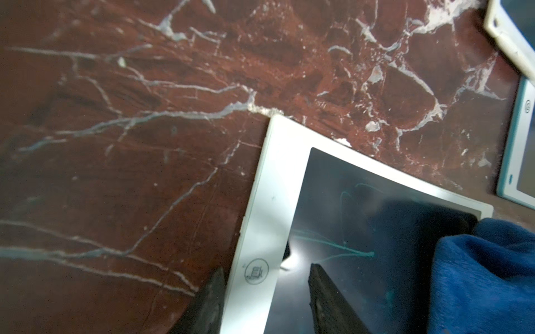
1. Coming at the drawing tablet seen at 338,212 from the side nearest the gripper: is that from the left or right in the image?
Left.
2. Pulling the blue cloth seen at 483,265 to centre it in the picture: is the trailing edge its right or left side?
Right.
